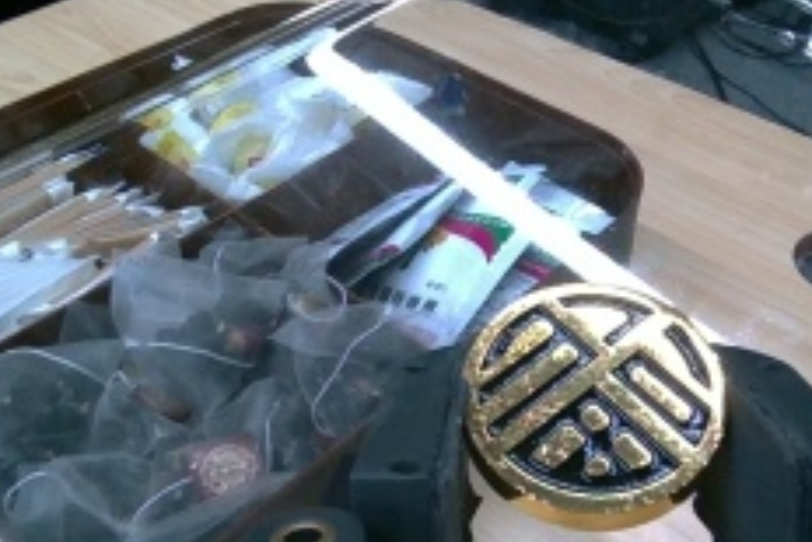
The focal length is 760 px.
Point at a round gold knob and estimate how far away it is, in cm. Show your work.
Location: (589, 361)
Endpoints: (593, 288), (593, 529)
Size in pixels = 529 - 288 = 241 px
Real size ≈ 3.1 cm
Depth = focal length × real size / size in pixels = 760 × 3.1 / 241 = 9.8 cm
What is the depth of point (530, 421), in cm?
9.2
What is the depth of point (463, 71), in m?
0.354
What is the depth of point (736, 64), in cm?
171.5
